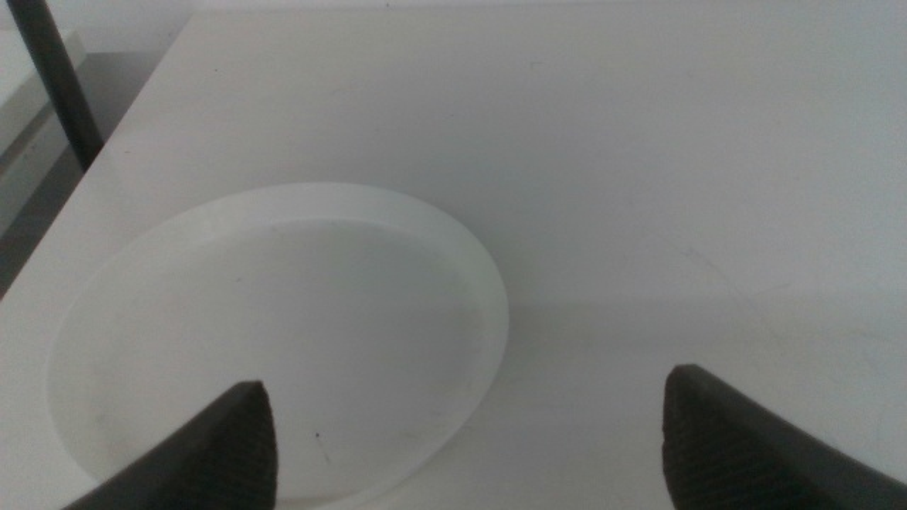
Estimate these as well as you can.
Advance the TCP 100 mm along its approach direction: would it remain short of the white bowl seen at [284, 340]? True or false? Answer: true
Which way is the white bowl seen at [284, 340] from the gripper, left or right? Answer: left
